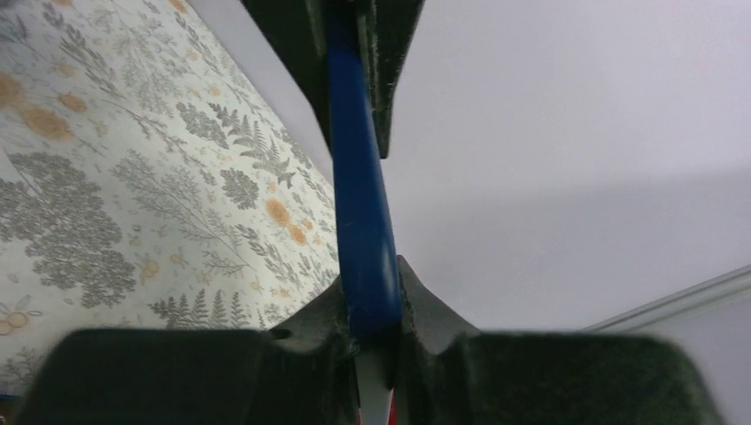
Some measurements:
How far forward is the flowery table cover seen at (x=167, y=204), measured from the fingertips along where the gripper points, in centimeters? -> 16.2 centimetres
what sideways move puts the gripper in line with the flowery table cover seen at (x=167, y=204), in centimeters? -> left: 20.2 centimetres
